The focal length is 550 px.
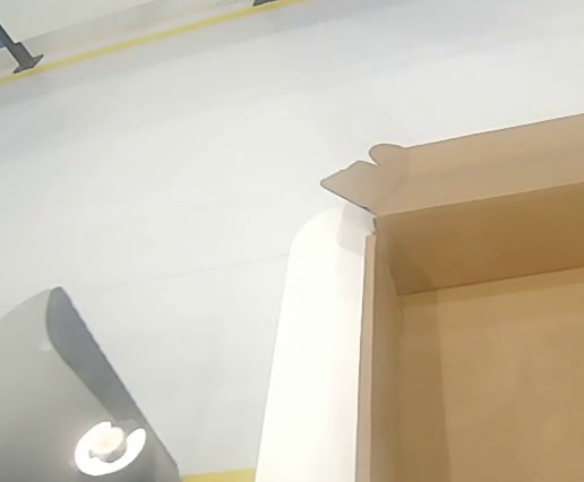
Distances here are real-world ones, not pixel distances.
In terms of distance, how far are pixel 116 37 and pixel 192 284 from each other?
229.1 centimetres

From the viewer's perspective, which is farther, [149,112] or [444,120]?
[149,112]

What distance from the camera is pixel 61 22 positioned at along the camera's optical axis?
3.502 meters

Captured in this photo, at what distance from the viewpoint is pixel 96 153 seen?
2.578 m

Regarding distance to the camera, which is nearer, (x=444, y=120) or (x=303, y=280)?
(x=303, y=280)

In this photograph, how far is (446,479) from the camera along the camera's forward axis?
0.296m

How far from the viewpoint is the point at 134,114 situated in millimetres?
2708

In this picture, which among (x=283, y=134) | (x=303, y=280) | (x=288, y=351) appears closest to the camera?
(x=288, y=351)

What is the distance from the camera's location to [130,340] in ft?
5.449

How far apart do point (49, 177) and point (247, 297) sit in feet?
4.459

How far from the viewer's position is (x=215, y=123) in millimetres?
2398

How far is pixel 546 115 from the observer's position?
1.619m

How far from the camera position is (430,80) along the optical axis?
2017 mm

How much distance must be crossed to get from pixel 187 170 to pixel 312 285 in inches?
72.29

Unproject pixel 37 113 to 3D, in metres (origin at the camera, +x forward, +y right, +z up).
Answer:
(3.118, -1.261, 0.633)

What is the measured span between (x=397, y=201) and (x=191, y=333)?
1266 millimetres

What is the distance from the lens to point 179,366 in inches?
59.88

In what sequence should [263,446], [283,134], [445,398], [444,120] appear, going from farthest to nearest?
[283,134]
[444,120]
[263,446]
[445,398]

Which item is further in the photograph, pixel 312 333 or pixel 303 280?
pixel 303 280

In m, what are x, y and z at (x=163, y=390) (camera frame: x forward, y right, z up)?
(1.477, -0.330, -0.390)

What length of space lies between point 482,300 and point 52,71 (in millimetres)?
3604

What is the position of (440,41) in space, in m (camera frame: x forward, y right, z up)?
(2.207, 0.600, 0.819)

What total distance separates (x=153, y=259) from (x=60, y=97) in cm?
166.6
